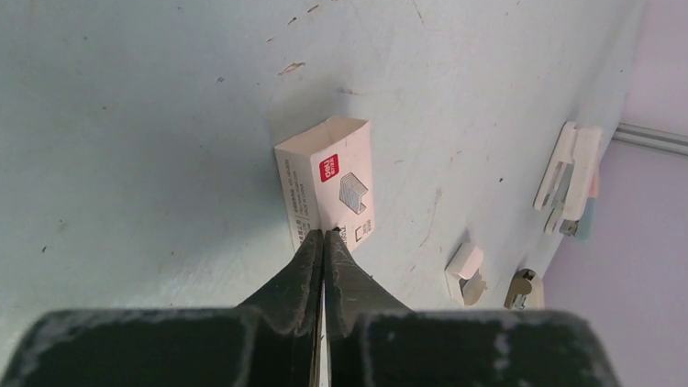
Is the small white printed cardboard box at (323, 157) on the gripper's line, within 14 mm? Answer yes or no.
No.

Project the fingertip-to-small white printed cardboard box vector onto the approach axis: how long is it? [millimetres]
10

